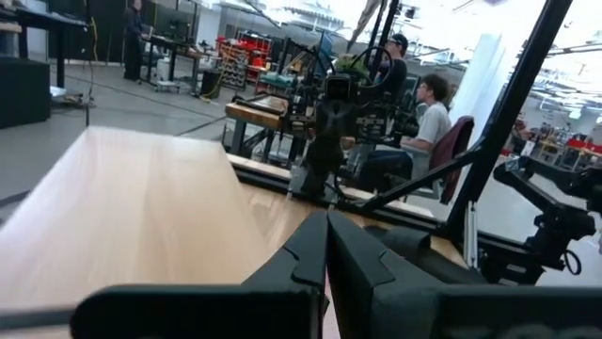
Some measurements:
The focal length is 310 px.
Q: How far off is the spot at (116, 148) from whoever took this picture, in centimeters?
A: 41.0
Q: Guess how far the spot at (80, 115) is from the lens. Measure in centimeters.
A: 354.6
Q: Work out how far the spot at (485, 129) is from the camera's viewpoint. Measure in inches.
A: 27.3
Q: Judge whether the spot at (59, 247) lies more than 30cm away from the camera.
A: nope
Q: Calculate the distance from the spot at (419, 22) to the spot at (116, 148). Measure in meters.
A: 4.918
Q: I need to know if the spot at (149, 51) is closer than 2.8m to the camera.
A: nope
